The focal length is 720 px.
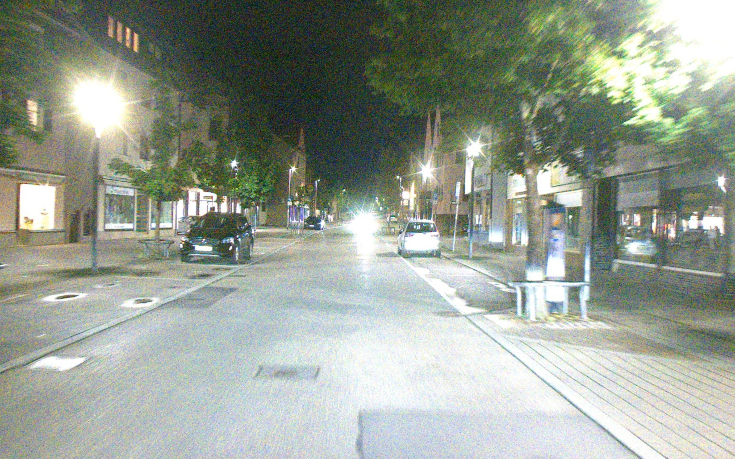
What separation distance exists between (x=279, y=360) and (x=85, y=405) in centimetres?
250

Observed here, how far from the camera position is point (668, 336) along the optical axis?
31.7 feet

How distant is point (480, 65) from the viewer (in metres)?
12.3

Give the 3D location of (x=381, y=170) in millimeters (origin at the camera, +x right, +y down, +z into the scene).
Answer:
(1259, -5068, 64382)

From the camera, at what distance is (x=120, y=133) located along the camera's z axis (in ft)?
128

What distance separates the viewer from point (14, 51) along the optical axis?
11.2 metres

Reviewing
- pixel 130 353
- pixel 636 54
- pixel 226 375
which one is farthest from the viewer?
pixel 636 54

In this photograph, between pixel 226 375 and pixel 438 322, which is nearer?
pixel 226 375

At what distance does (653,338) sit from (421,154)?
7028 cm

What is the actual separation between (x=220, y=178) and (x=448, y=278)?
66.4ft

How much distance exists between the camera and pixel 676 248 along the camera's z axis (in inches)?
737

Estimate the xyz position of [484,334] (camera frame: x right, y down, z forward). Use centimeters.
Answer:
(169, 144, 1040)

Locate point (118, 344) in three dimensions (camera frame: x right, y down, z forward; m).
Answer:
(-3.15, 1.39, 9.14)

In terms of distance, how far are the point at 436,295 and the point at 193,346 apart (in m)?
7.56

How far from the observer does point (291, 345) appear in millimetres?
9269

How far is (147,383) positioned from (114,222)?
34114 millimetres

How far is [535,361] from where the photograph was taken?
811cm

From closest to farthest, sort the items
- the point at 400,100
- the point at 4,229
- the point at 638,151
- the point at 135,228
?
1. the point at 400,100
2. the point at 638,151
3. the point at 4,229
4. the point at 135,228

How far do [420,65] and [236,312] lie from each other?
514 cm

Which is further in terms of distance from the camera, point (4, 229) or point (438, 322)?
point (4, 229)

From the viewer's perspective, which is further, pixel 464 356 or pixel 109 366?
pixel 464 356

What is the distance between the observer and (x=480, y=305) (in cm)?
1402

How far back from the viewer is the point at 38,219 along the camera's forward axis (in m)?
31.2
